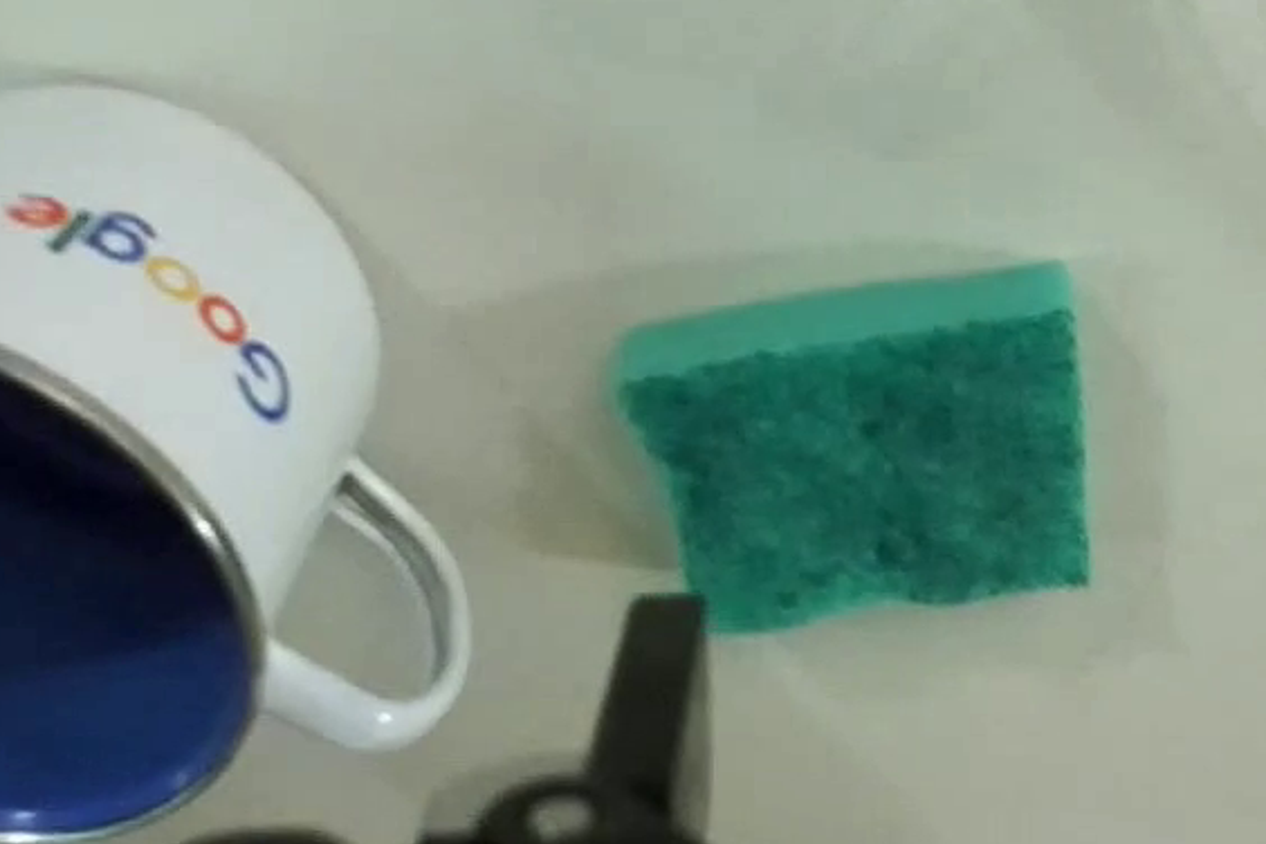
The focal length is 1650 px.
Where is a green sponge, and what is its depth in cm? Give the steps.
Position in the image: (860, 418)
Endpoints: (662, 480), (1080, 420)
Apparent size = sqrt((1080 - 662)^2 + (480 - 420)^2) = 422 px
Actual size: about 7.7 cm
Distance from the camera = focal length * actual size / apparent size = 1650 * 7.7 / 422 = 30.1 cm
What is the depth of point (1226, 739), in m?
0.357
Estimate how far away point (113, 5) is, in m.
0.271
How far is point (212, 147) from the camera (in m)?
0.273
